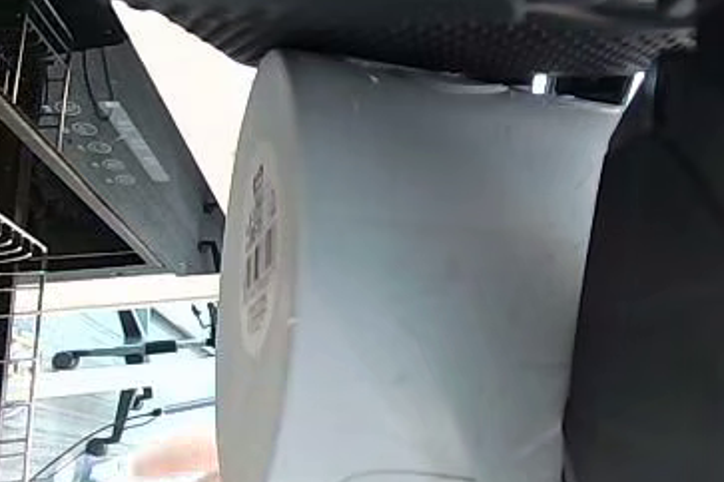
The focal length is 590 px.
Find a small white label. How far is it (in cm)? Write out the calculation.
Pixel: (262, 251)
Edges: (257, 351), (264, 144)
Apparent span = √((264 - 257)² + (351 - 144)²) = 207 px
Actual span ≈ 2.8 cm
Distance = focal length × actual span / apparent span = 590 × 2.8 / 207 = 8.0 cm
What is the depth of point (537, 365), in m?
0.07
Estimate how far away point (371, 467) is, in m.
0.07
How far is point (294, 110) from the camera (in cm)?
7.2
